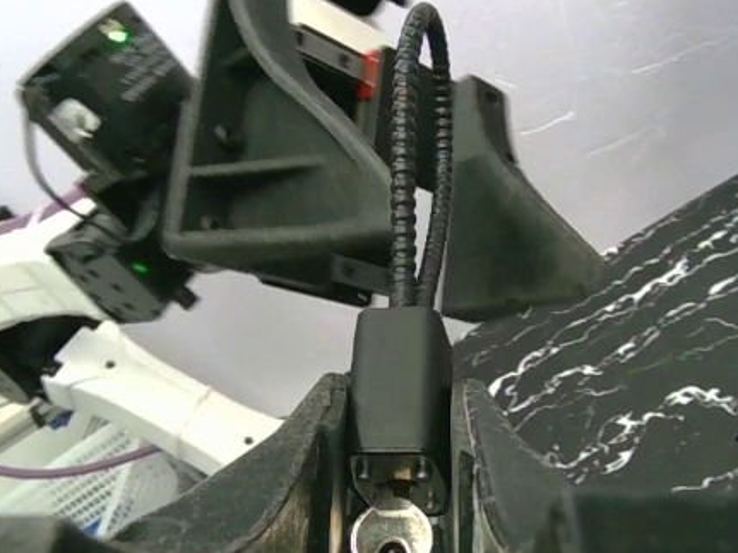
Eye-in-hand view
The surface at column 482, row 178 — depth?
27.4 centimeters
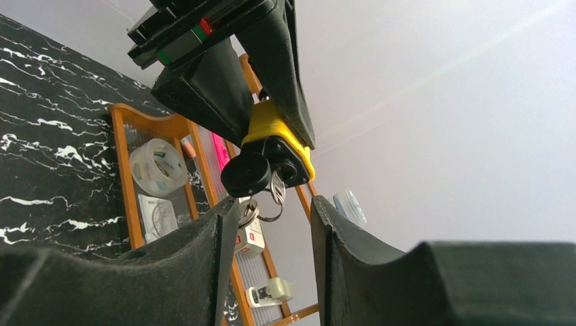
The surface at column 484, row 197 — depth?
58.3 centimeters
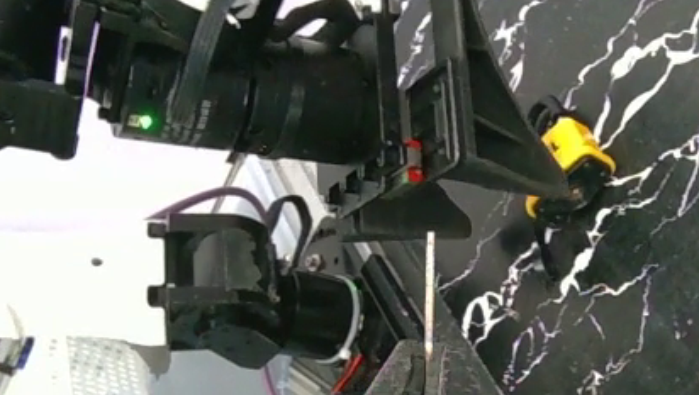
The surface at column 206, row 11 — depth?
28.3 centimeters
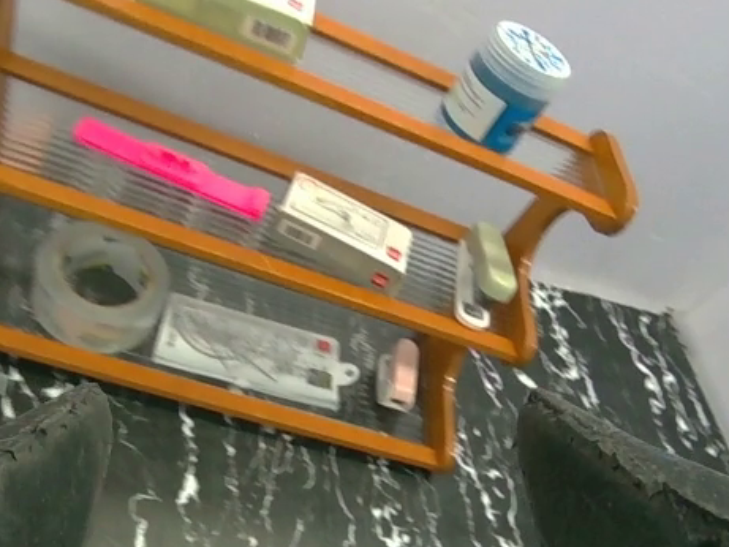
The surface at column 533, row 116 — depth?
49.7 centimeters
